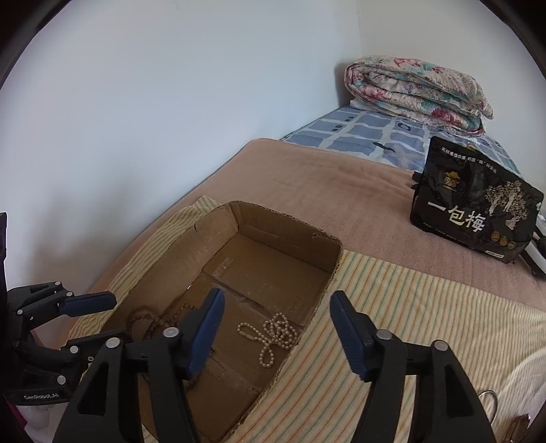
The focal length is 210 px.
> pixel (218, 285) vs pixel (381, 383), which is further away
Pixel (218, 285).
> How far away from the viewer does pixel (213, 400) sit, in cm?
Roughly 15.9 cm.
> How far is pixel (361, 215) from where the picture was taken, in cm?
Roughly 31.6 cm.
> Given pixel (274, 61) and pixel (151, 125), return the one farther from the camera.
Pixel (274, 61).
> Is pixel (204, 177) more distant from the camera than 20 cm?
Yes.
